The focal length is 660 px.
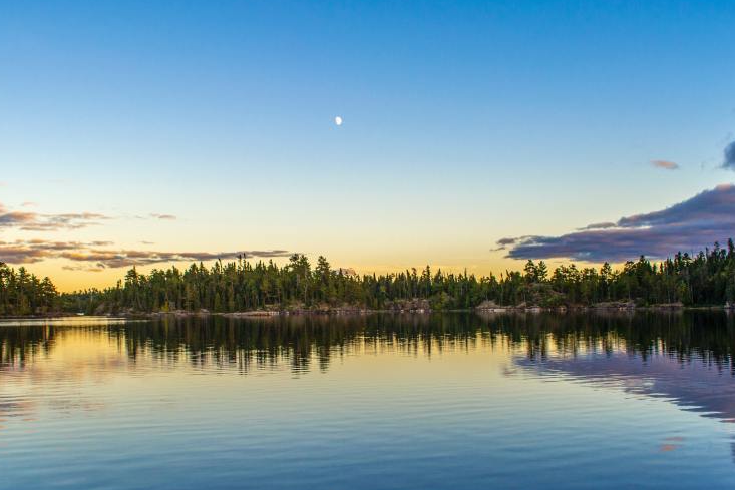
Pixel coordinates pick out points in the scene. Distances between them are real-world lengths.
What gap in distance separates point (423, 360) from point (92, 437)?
138 ft

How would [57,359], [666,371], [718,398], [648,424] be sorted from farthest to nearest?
[57,359] → [666,371] → [718,398] → [648,424]

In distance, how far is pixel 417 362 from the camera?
6558cm

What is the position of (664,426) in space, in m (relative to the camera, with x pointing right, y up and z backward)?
(13.74, -8.48, -31.41)

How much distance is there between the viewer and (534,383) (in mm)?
47157

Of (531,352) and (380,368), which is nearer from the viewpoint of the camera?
(380,368)

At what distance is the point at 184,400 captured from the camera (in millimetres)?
41410

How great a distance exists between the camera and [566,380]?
4834cm

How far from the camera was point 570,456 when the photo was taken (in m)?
25.9

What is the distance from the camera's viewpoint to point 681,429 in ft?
101

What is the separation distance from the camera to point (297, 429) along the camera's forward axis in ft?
103

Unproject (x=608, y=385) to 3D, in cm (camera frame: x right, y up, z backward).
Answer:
(1614, -953, -4539)

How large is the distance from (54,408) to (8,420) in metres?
4.18

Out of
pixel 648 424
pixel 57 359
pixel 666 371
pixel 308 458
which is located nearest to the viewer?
pixel 308 458

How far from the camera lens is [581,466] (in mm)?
24345

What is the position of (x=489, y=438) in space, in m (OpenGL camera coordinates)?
(5.38, -8.60, -29.44)

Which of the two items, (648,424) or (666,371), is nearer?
(648,424)

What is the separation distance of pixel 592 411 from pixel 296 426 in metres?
15.6

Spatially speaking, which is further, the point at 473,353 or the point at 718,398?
the point at 473,353

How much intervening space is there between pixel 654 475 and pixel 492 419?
11415 millimetres

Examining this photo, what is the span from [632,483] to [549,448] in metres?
5.30

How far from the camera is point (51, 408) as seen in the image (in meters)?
38.7

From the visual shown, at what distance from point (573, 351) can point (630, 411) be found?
3991 cm
